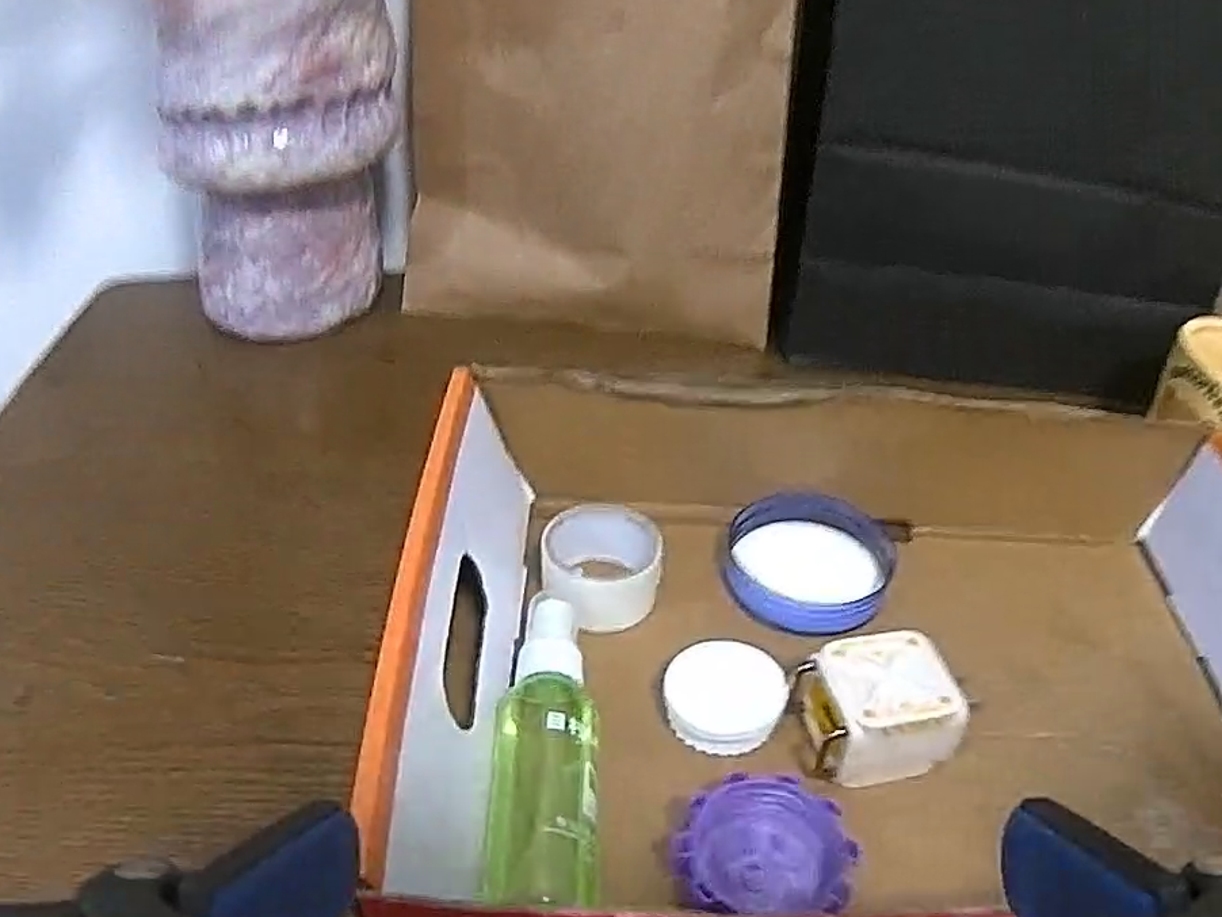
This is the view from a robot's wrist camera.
**Which is nearer the right edge of the frame, the cream charger plug seen at (x=888, y=714) or the green spray bottle seen at (x=545, y=782)?**
The cream charger plug.

**Trimming the image upward from its lower edge, which of the purple vase seen at (x=278, y=118) or the purple ribbed cap seen at (x=759, y=849) is the last to be trimmed off?**
The purple vase.

**If a scanner read this picture from top to bottom, which of the green spray bottle seen at (x=545, y=782) or the purple vase seen at (x=278, y=118) would get scanned last?**
The green spray bottle.

**Splitting the picture with one vertical line so the blue lid seen at (x=806, y=562) and the tape roll seen at (x=603, y=565) land on different sides, which side gets the blue lid seen at (x=806, y=562): right or left?**
Right.

